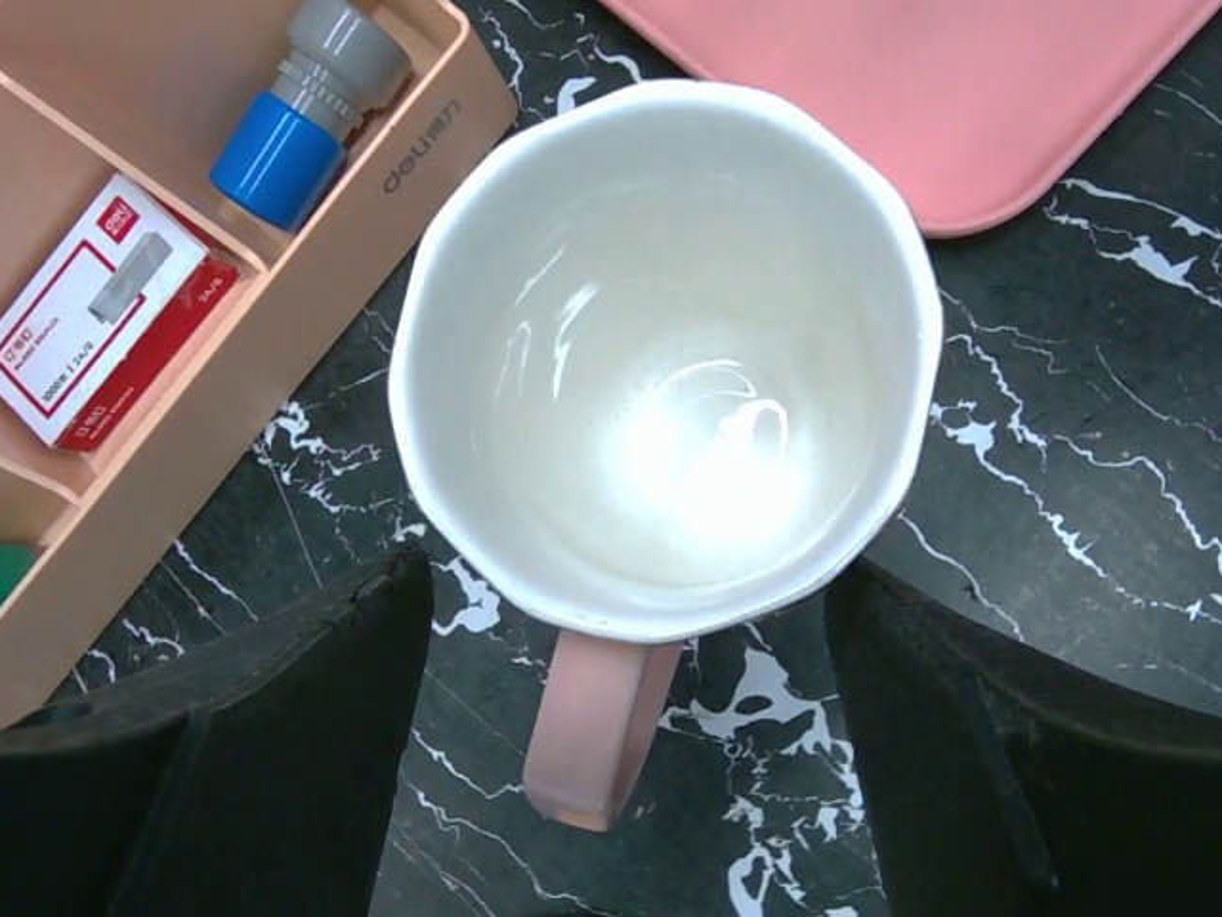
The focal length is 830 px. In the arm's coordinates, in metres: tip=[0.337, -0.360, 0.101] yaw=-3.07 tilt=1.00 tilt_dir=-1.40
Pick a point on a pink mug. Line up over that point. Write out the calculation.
Pink mug: pixel (661, 377)
Going straight down, the gripper lands at: (624, 564)
Gap right in the picture ≈ 0.007 m
Gap up in the picture ≈ 0.034 m
Picture right, in the arm's axes = (cos(yaw), sin(yaw)) = (cos(-3.07), sin(-3.07)) = (-0.997, -0.072)
Picture up, in the arm's axes = (-sin(yaw), cos(yaw)) = (0.072, -0.997)
Move = gap right × picture right + gap up × picture up = 0.007 × (-0.997, -0.072) + 0.034 × (0.072, -0.997) = (-0.005, -0.034) m
New position = tip + move = (0.337, -0.360) + (-0.005, -0.034) = (0.332, -0.394) m
Distance to move = √((-0.005)² + (-0.034)²) = 0.034 m
Lined up to begin with (within 0.02 m)? 0.034 ≥ 0.02, so no
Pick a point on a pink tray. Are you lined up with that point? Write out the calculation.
Pink tray: pixel (970, 90)
Going straight down, the gripper lands at: (624, 564)
Gap right in the picture ≈ 0.083 m
Gap up in the picture ≈ 0.129 m
Picture right, in the arm's axes = (cos(yaw), sin(yaw)) = (cos(-3.07), sin(-3.07)) = (-0.997, -0.072)
Picture up, in the arm's axes = (-sin(yaw), cos(yaw)) = (0.072, -0.997)
Move = gap right × picture right + gap up × picture up = 0.083 × (-0.997, -0.072) + 0.129 × (0.072, -0.997) = (-0.073, -0.135) m
New position = tip + move = (0.337, -0.360) + (-0.073, -0.135) = (0.264, -0.495) m
Distance to move = √((-0.073)² + (-0.135)²) = 0.153 m
Lined up (within 0.02 m)? 0.153 ≥ 0.02, so no
